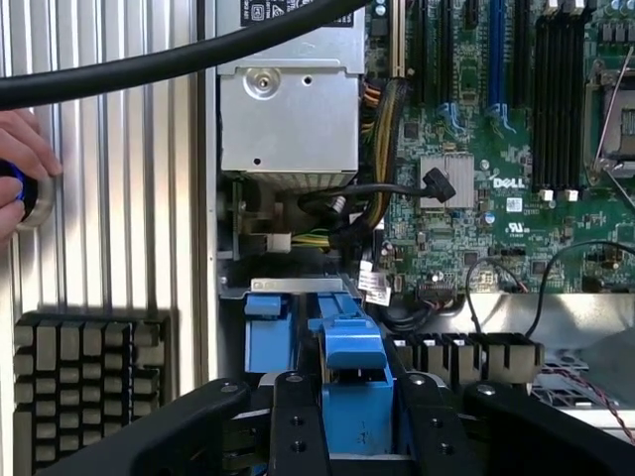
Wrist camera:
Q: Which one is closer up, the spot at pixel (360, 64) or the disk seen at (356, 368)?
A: disk seen at (356, 368)
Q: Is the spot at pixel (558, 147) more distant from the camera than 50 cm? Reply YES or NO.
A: NO
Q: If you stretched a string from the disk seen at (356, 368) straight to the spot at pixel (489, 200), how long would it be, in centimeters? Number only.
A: 26.1
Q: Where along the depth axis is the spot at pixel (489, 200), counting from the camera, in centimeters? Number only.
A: 32.8
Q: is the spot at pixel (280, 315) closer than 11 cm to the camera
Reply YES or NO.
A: NO
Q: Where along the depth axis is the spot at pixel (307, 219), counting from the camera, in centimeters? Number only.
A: 32.5
